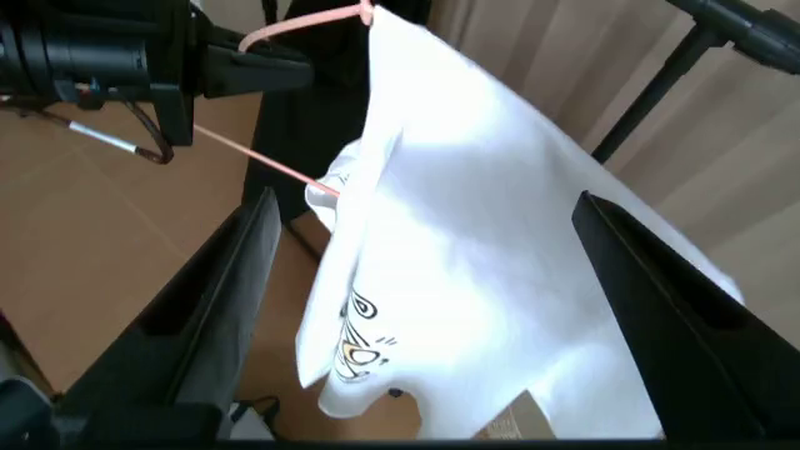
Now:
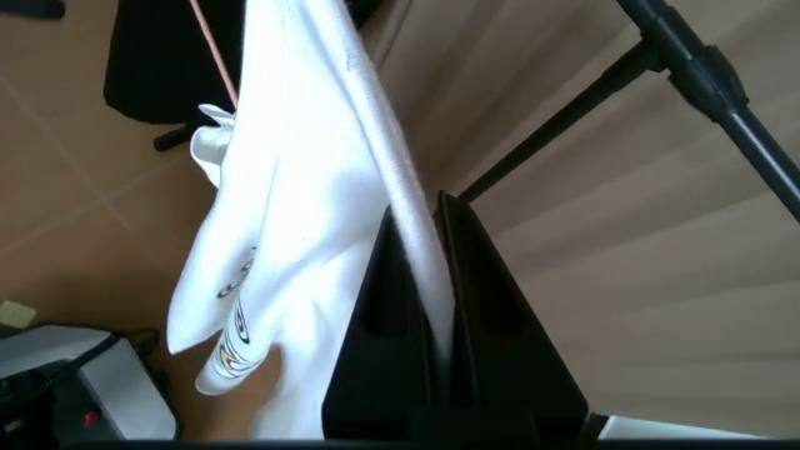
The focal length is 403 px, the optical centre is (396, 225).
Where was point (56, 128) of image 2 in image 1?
[172, 231]
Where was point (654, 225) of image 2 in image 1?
[762, 207]
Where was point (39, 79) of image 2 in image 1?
[156, 194]
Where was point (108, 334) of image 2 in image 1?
[237, 405]
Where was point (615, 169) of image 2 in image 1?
[699, 159]
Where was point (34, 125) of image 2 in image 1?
[156, 232]
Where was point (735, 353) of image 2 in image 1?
out of view
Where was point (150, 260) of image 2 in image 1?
[260, 334]
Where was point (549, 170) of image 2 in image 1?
[627, 176]
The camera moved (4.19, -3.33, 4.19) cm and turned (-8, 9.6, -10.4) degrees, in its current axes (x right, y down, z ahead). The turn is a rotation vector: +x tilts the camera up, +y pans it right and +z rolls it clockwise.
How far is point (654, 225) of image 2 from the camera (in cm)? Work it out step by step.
Same point in image 1: (762, 207)
Lens distortion: too large to triangulate
Estimated depth ≈ 89.4 cm
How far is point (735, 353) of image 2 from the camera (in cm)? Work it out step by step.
Same point in image 1: out of view, so can't triangulate
Estimated depth ≈ 97.7 cm
